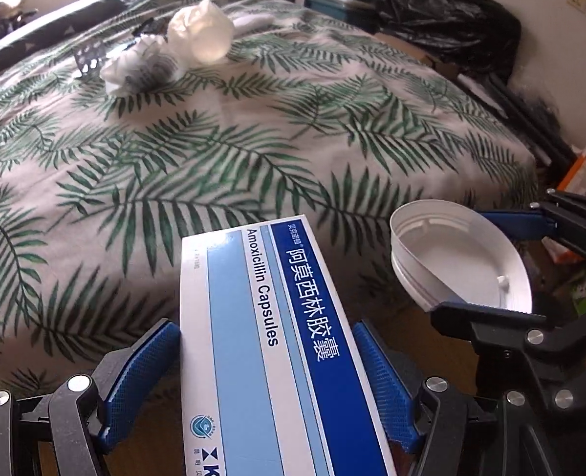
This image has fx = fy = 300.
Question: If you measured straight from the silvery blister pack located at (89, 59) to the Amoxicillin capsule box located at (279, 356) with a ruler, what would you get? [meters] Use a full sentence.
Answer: The distance of the silvery blister pack located at (89, 59) from the Amoxicillin capsule box located at (279, 356) is about 0.506 meters.

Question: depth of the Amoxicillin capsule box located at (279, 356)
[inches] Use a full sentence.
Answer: The z-distance from the camera to the Amoxicillin capsule box located at (279, 356) is 3.9 inches.

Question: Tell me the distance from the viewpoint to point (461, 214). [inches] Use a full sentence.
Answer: The camera sees point (461, 214) at a depth of 6.3 inches.

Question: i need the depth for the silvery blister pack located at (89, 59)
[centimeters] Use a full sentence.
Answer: From the lens, the silvery blister pack located at (89, 59) is about 33.1 centimeters away.

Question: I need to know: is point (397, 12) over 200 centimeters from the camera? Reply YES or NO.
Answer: NO

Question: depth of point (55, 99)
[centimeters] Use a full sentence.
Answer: In camera coordinates, point (55, 99) has a depth of 30.1 centimeters.

